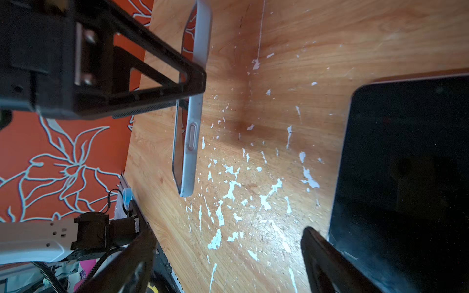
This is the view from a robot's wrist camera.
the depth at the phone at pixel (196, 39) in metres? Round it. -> The depth is 0.12 meters.
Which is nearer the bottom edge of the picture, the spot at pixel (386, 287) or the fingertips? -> The spot at pixel (386, 287) is nearer the bottom of the picture than the fingertips.
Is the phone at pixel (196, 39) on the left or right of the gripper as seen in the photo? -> I'm going with left.
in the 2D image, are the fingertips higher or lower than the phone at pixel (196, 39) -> The fingertips are lower in the 2D image.
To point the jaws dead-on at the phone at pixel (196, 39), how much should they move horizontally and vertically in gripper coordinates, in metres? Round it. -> You'd move 0.02 meters to the left and 0.10 meters up.
